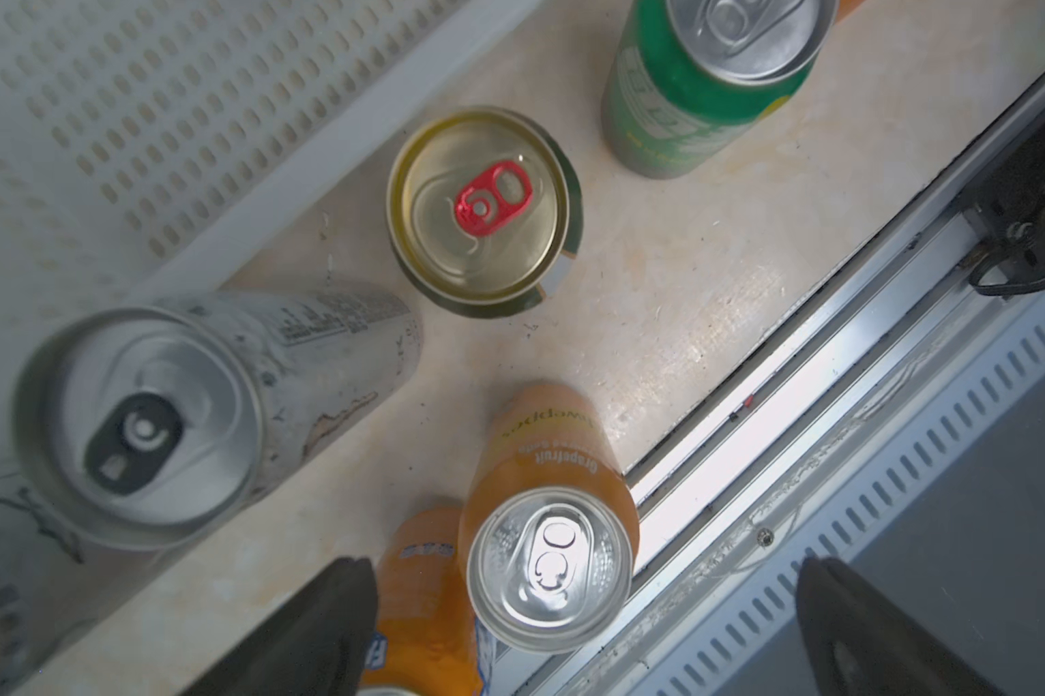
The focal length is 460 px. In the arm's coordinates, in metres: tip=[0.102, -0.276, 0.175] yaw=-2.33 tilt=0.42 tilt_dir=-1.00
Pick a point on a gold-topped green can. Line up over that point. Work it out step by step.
Gold-topped green can: pixel (477, 208)
Where the gripper would land: (552, 457)
Offset right in the image ≈ -0.022 m
Offset up in the image ≈ 0.076 m
Image right, in the arm's axes = (cos(yaw), sin(yaw)) = (cos(-2.33), sin(-2.33)) = (-0.688, -0.725)
Image up, in the arm's axes = (-sin(yaw), cos(yaw)) = (0.725, -0.688)
Move = offset right * image right + offset up * image up = -0.022 * (-0.688, -0.725) + 0.076 * (0.725, -0.688) = (0.070, -0.036) m
Goal = tip + move = (0.102, -0.276) + (0.070, -0.036) = (0.172, -0.312) m
Distance to move = sqrt(0.070^2 + (-0.036)^2) = 0.079 m
Already lined up (within 0.02 m)? 0.079 >= 0.02, so no
